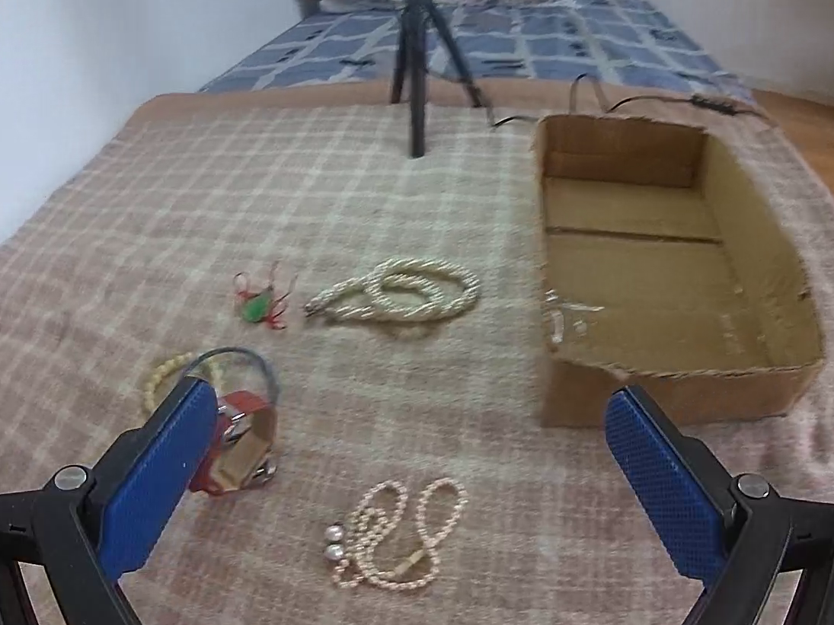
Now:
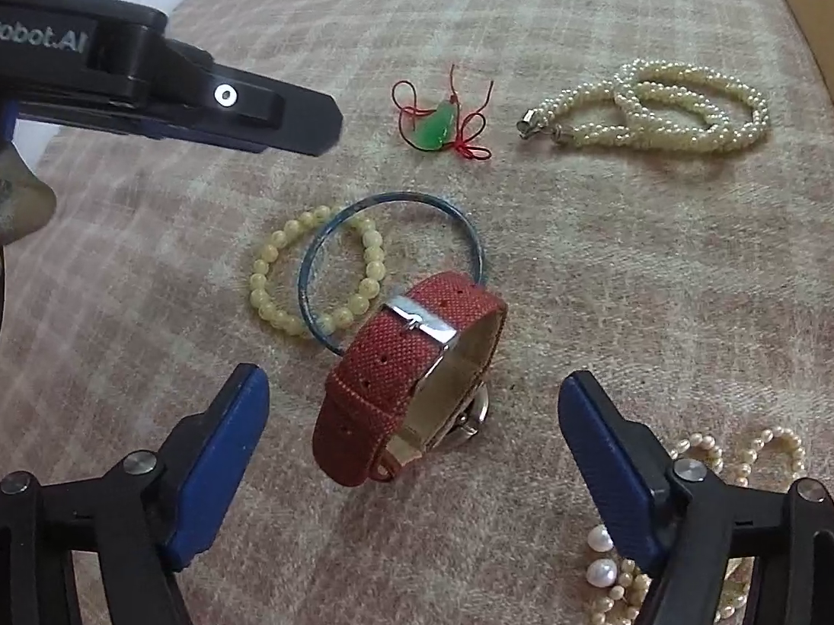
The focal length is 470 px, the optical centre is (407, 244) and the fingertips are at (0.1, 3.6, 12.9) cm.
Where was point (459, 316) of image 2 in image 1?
[247, 408]
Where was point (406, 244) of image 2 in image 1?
[235, 378]
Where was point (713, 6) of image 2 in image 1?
[469, 205]
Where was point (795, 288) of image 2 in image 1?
[465, 401]
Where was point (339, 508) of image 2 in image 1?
[194, 520]
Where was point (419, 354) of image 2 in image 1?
[224, 423]
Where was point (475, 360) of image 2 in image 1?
[264, 439]
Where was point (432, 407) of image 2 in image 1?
[239, 461]
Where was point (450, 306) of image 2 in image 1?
[243, 403]
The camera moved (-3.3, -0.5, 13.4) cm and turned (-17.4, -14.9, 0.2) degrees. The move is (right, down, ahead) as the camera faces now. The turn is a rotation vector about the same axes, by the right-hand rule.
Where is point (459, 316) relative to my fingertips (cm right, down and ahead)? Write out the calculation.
Same point in image 1: (247, 408)
Lens distortion: too large to triangulate
Depth ~ 11.0 cm
Right of the camera = (x - centre x) * depth / focal length = (459 - 407) * 11.0 / 470 = 1.2 cm
Down from the camera = (y - centre y) * depth / focal length = (316 - 244) * 11.0 / 470 = 1.7 cm
Offset = (right, down, depth) - fingertips = (1.2, 1.7, 11.0) - (0.1, 3.6, 12.9) = (1.1, -1.9, -1.9) cm
Between the fingers? no
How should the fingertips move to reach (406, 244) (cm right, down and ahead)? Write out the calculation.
Same point in image 1: (235, 378)
Lens distortion: too large to triangulate
Depth ~ 18.1 cm
Right of the camera = (x - centre x) * depth / focal length = (406 - 407) * 18.1 / 470 = 0.0 cm
Down from the camera = (y - centre y) * depth / focal length = (244 - 244) * 18.1 / 470 = 0.0 cm
Offset = (right, down, depth) - fingertips = (0.0, 0.0, 18.1) - (0.1, 3.6, 12.9) = (-0.1, -3.6, 5.2) cm
Between the fingers? no
